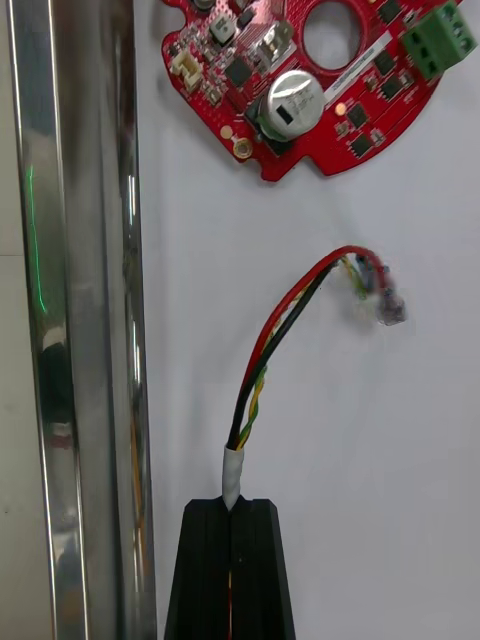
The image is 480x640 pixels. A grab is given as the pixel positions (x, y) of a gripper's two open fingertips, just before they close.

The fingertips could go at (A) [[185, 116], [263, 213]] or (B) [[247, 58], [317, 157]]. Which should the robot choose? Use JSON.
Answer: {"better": "B", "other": "misses"}

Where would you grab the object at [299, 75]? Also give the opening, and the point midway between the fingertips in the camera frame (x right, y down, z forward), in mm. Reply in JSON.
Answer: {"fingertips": [[247, 48], [312, 171]], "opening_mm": 38, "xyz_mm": [14, -60, 113]}

